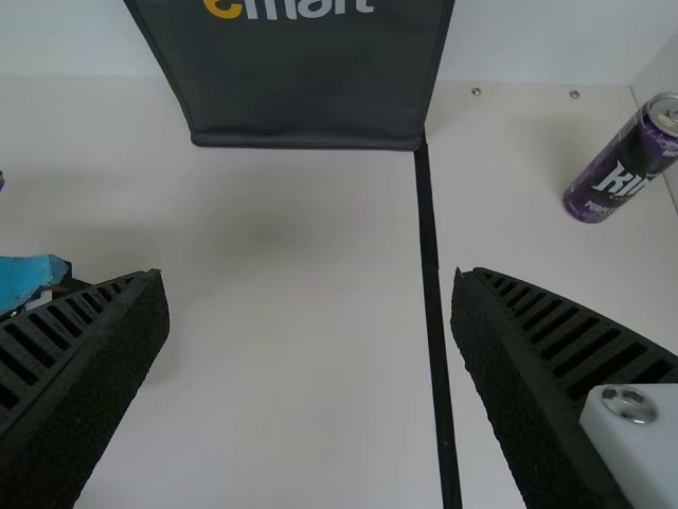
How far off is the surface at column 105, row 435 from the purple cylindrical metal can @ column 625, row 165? ~48.4 cm
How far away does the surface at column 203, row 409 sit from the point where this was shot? ~40.3 cm
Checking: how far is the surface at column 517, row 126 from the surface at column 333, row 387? ~42.1 cm
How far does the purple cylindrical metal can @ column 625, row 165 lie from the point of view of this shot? ~41.1 cm
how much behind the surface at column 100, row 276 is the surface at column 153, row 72 ~12.4 cm
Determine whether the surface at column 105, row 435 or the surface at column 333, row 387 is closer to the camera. the surface at column 105, row 435
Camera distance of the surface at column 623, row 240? ~49.2 cm
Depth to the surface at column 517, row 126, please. ~56.3 cm
